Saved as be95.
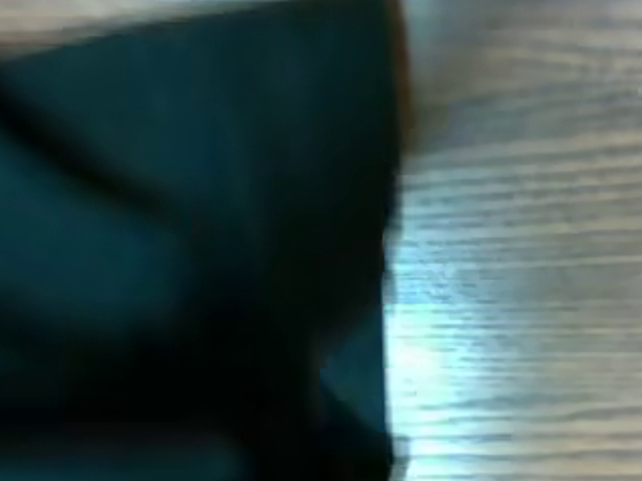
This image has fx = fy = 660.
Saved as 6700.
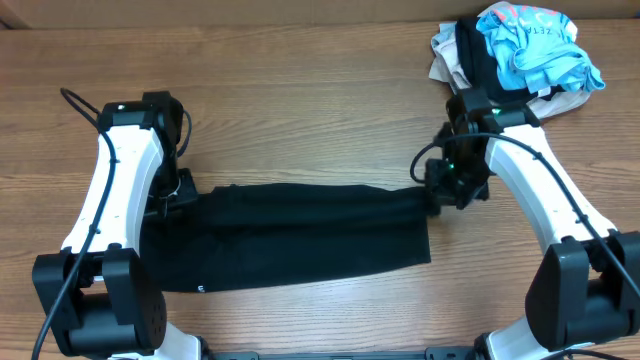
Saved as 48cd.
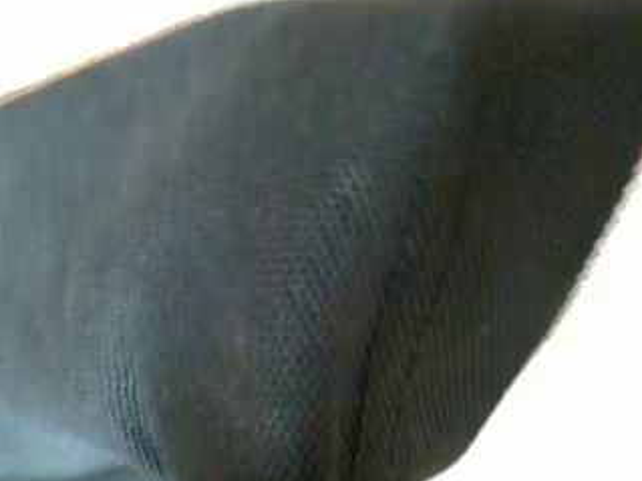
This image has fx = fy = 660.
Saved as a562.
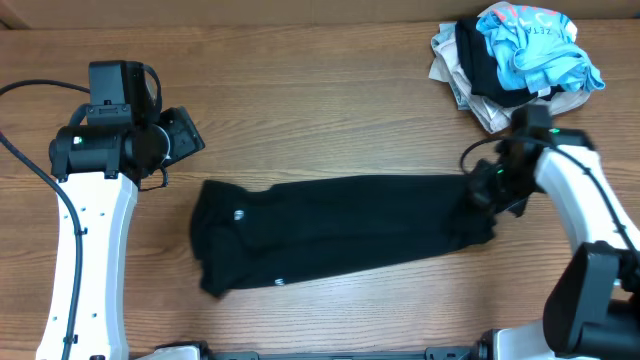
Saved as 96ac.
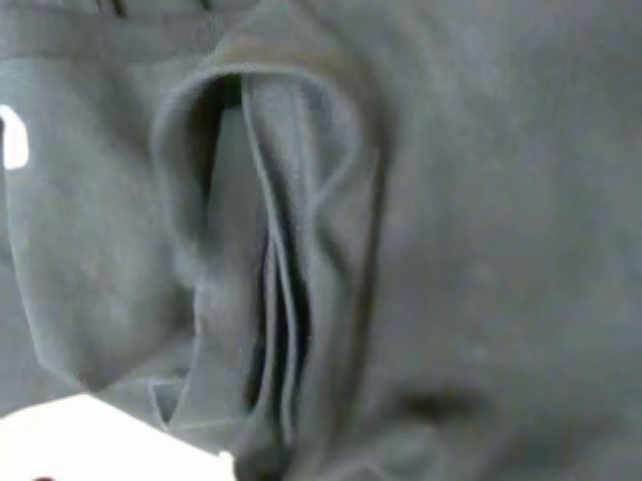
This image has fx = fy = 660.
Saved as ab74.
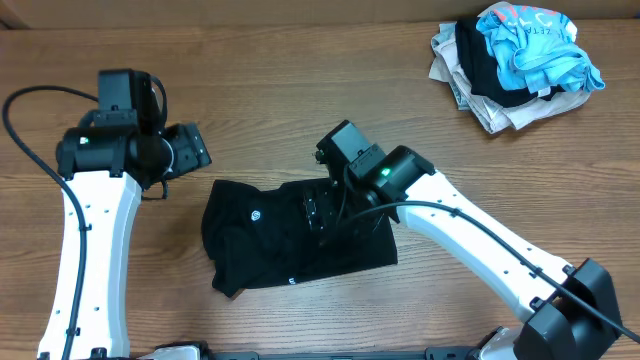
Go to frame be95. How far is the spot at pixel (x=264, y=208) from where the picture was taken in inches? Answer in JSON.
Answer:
{"value_in": 6.6}
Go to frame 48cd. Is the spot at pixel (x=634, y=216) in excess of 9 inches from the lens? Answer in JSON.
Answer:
{"value": false}
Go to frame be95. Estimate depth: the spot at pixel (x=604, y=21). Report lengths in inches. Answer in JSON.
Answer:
{"value_in": 5.6}
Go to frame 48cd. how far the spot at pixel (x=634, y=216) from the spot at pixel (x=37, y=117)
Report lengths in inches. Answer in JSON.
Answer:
{"value_in": 5.3}
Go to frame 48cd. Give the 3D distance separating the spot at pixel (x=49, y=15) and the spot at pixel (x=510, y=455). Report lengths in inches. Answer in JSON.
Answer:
{"value_in": 6.0}
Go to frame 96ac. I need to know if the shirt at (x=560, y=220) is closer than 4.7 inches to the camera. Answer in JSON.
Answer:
{"value": false}
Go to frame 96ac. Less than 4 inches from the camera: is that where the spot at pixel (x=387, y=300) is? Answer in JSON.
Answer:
{"value": false}
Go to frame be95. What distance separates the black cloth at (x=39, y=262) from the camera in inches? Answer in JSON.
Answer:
{"value_in": 7.2}
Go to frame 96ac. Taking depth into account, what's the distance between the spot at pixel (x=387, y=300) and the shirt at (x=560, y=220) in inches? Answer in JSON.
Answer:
{"value_in": 2.4}
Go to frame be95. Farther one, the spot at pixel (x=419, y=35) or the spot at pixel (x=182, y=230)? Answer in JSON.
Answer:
{"value": "spot at pixel (x=182, y=230)"}
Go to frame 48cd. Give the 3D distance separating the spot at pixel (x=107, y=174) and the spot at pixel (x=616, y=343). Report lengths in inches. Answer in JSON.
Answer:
{"value_in": 4.8}
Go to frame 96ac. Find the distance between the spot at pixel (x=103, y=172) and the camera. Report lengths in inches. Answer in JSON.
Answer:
{"value_in": 7.4}
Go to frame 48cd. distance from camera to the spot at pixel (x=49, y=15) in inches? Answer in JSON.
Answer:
{"value_in": 5.6}
